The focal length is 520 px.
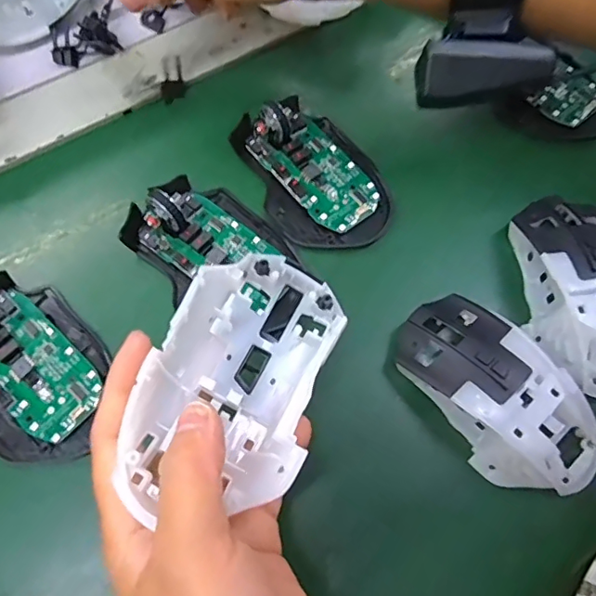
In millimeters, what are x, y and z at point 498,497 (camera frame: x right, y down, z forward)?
(101, 100, 262)

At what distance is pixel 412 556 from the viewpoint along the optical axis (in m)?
0.254

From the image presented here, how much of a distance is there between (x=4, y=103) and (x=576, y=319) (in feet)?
1.258

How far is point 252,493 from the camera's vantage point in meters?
0.199

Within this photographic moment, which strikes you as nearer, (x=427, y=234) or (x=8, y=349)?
(x=8, y=349)

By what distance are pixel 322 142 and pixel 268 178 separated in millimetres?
42

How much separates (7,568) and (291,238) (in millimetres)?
222

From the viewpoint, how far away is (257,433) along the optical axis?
21.5cm

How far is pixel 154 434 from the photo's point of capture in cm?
19.7

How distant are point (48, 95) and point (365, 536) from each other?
0.345 m

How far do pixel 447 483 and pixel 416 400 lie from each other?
4.4 centimetres

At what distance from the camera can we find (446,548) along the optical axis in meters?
0.255

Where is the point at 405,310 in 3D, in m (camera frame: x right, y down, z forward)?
(0.062, 0.007, 0.302)

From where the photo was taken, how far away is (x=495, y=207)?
325 millimetres

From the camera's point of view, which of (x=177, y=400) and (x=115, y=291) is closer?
(x=177, y=400)

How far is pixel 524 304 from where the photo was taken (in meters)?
0.300

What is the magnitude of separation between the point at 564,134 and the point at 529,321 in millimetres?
142

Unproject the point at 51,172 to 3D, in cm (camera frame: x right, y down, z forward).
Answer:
(-16.2, -8.3, 34.2)

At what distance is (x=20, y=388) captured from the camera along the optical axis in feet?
0.893

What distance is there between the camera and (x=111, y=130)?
355mm

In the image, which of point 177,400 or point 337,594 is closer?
point 177,400

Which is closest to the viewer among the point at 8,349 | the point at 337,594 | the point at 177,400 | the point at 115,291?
the point at 177,400

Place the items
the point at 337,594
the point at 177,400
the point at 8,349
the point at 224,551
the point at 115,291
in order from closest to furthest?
the point at 224,551 → the point at 177,400 → the point at 337,594 → the point at 8,349 → the point at 115,291
